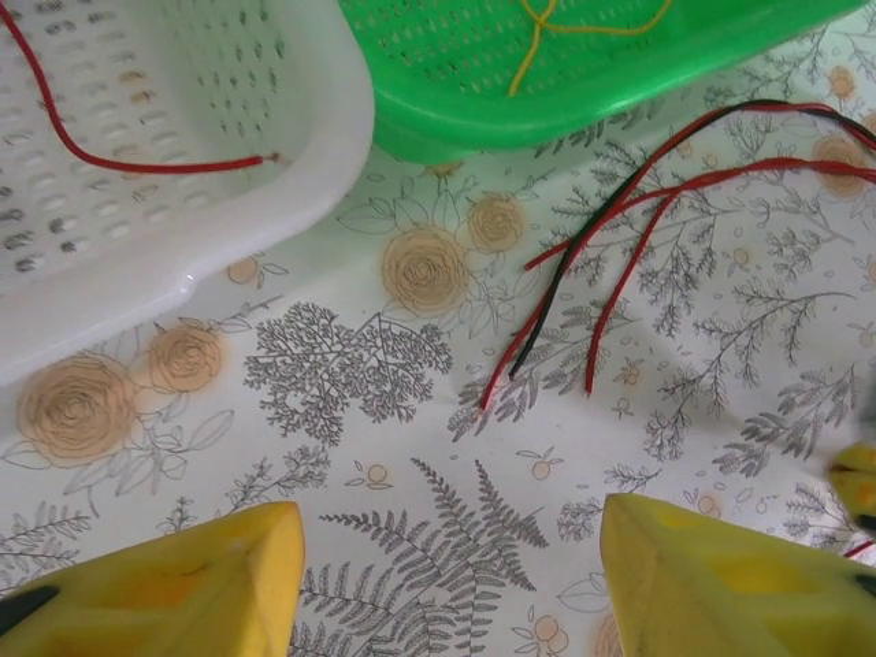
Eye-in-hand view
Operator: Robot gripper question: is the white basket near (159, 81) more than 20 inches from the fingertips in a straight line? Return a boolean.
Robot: false
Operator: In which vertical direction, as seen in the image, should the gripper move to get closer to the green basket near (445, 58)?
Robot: up
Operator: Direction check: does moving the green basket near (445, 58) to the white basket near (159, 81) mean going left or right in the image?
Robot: left
